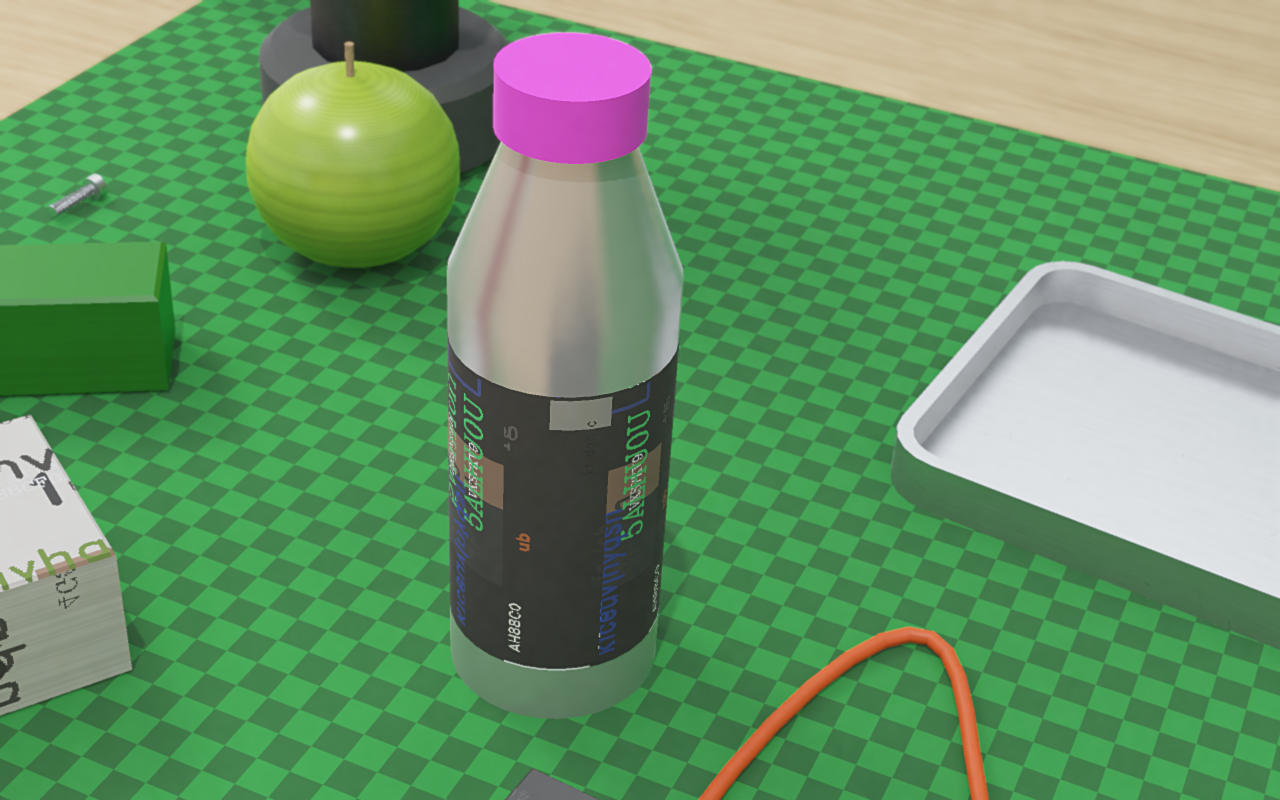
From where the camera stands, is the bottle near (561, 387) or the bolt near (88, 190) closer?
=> bottle
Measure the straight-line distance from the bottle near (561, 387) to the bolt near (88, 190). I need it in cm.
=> 28.4
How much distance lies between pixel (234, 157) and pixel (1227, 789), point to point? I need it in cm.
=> 38.0
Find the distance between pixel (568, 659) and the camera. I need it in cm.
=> 41.9
